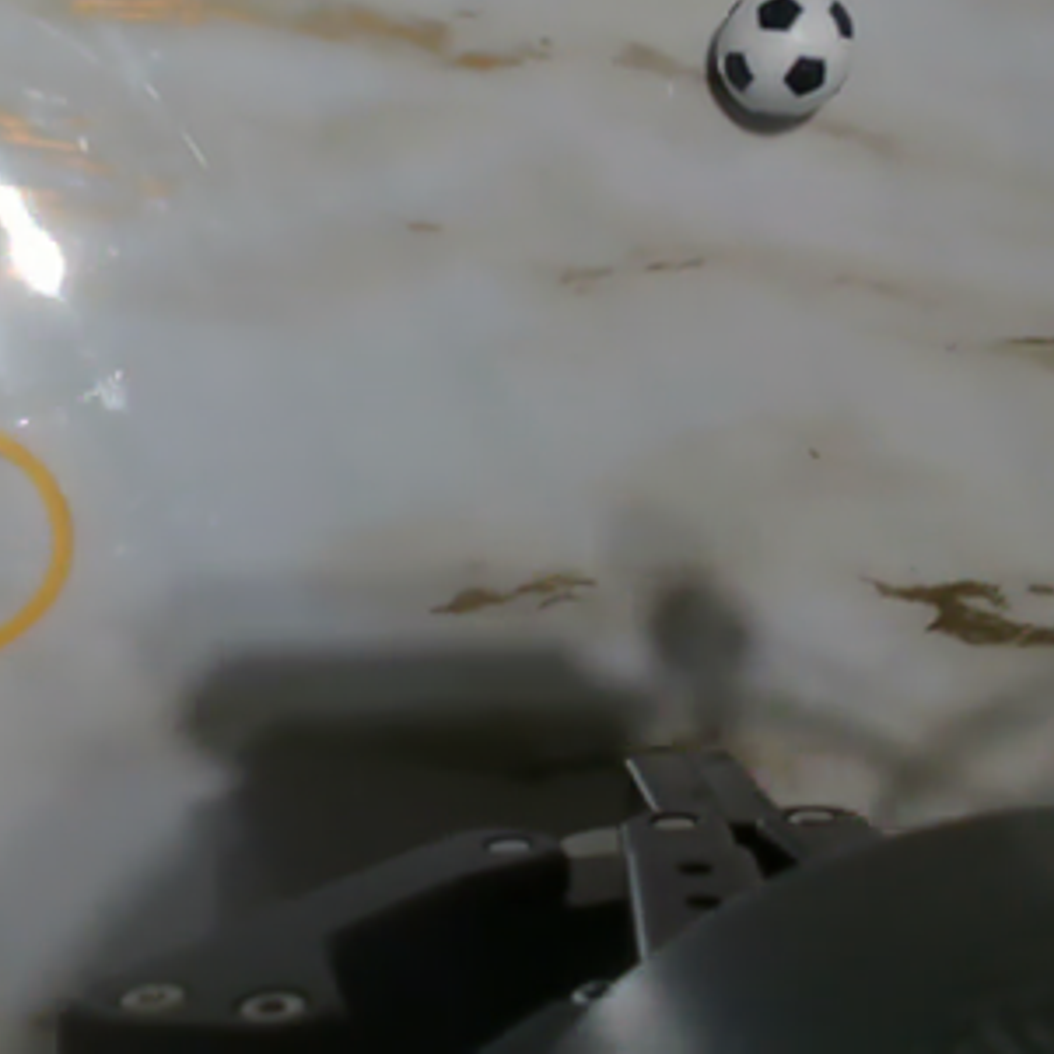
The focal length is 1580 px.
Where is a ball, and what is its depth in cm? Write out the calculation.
Pixel: (786, 33)
Edge pixels: (736, 6), (827, 97)
Size in the image = √((827 − 736)² + (97 − 6)²) = 129 px
Physical size ≈ 3.4 cm
Distance from the camera = focal length × physical size / size in the image = 1580 × 3.4 / 129 = 41.6 cm
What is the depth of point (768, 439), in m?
0.44
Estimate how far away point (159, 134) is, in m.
0.41
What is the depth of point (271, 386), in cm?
41.4
